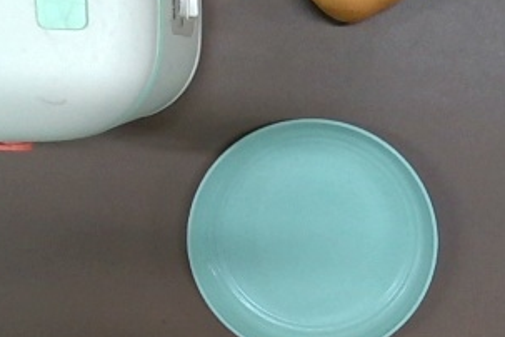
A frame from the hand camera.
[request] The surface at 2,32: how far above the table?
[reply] 7.2in
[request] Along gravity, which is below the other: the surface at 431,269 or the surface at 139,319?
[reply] the surface at 139,319
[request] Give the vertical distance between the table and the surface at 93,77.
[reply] 6.8in
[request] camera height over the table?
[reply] 20.2in
